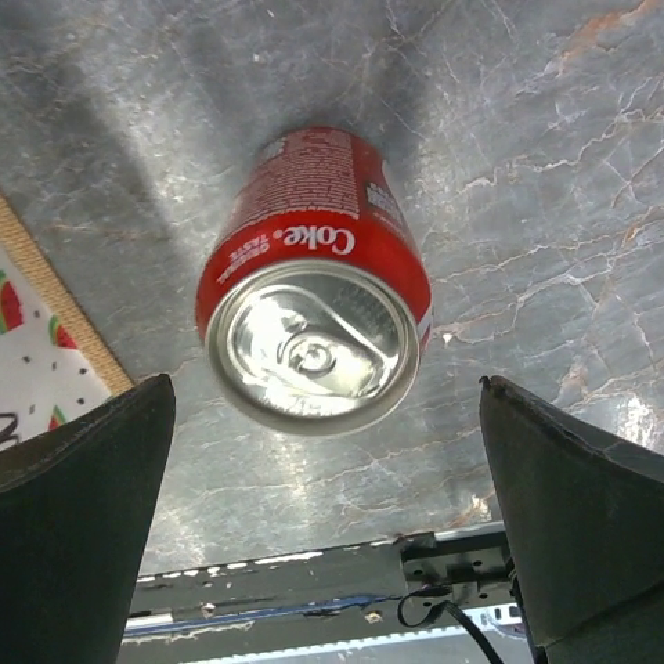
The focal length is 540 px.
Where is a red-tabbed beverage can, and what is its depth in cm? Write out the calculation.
Position in the image: (314, 307)
Opposite edges: (198, 328), (415, 247)
Apparent size = sqrt((415 - 198)^2 + (328 - 247)^2) = 232 px
True size: about 5.8 cm
Depth = focal length * true size / apparent size = 540 * 5.8 / 232 = 13.5 cm
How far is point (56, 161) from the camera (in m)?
0.222
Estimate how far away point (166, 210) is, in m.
0.233
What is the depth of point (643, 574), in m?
0.071
